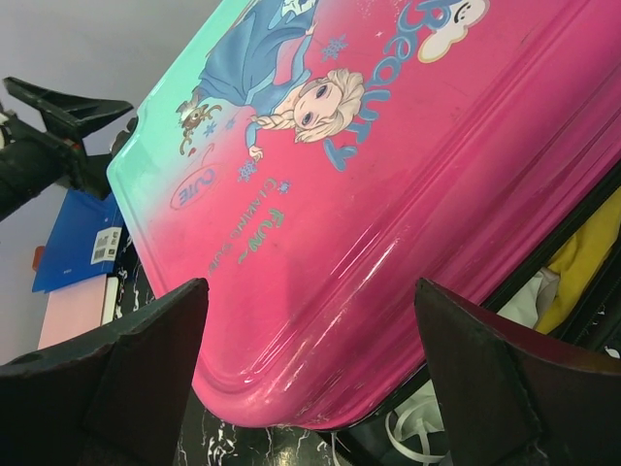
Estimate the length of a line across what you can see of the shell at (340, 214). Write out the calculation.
Real size ~ 35.2 cm
Edges: (122, 214), (566, 214)
Size in pixels = 566 - 122 = 444 px
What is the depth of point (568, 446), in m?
0.06
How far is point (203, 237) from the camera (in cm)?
26.9
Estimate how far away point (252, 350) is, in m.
0.21
